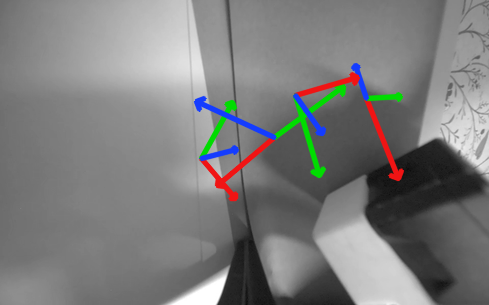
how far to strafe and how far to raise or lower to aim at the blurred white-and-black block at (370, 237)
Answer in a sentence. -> Lining up the fingers on the blurred white-and-black block at (370, 237) means moving them 3.8 centimetres to the right and 4.4 centimetres up.
